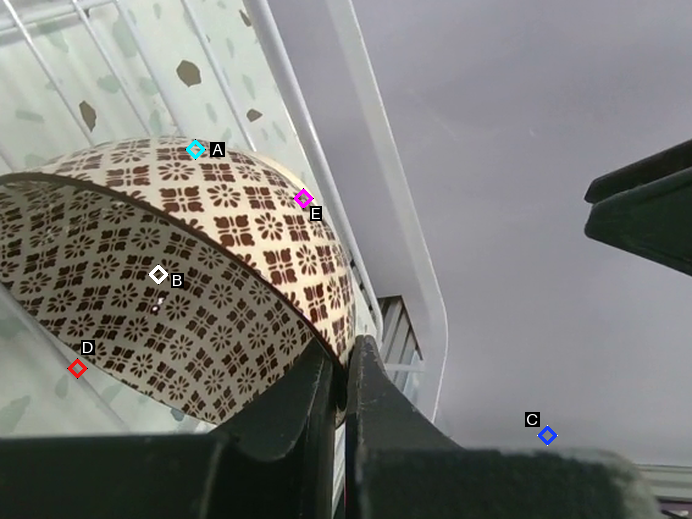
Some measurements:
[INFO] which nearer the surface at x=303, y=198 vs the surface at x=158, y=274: The surface at x=303, y=198
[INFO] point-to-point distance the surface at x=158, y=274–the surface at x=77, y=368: 0.062 meters
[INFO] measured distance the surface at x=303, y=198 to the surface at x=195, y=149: 0.030 meters
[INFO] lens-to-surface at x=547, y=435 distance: 0.590 meters
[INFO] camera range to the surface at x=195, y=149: 0.118 meters
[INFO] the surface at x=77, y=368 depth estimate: 0.197 meters
